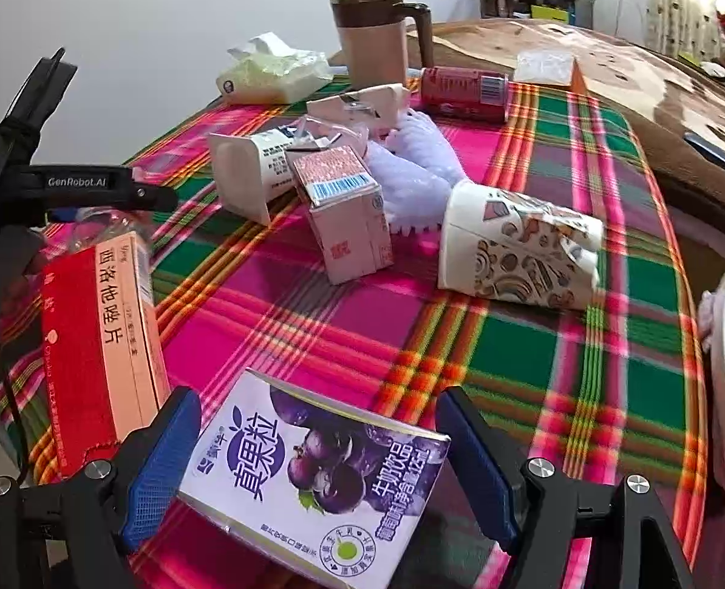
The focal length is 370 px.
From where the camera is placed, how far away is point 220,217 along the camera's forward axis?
25.9 cm

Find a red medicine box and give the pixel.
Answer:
[99,350]

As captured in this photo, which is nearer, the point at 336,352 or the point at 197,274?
the point at 336,352

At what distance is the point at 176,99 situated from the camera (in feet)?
3.53

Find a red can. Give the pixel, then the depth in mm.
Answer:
[463, 89], 303 mm

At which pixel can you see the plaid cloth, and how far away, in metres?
[536,356], 0.153 metres

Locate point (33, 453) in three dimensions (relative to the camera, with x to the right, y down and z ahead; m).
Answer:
(-0.173, 0.087, 0.129)

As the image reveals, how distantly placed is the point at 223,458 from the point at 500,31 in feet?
4.22

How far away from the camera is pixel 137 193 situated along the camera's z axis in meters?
0.19

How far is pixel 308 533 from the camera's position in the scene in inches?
3.24

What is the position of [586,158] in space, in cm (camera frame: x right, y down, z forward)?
(19.4, -11.4, 26.4)

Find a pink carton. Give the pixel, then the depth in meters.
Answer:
[348, 217], 0.169 meters

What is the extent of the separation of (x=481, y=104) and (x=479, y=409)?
0.927 feet

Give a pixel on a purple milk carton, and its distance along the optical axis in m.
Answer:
(317,478), 0.092 m

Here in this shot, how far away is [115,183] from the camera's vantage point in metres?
0.17

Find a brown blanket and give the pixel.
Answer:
[657,77]

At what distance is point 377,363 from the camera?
0.16m

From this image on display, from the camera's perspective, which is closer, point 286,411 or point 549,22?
point 286,411

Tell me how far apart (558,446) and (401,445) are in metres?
0.07

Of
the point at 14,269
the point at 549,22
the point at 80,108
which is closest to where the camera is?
the point at 14,269

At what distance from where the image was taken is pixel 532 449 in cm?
12.5

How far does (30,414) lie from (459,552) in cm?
23.0

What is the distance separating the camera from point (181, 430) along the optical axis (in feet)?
0.30
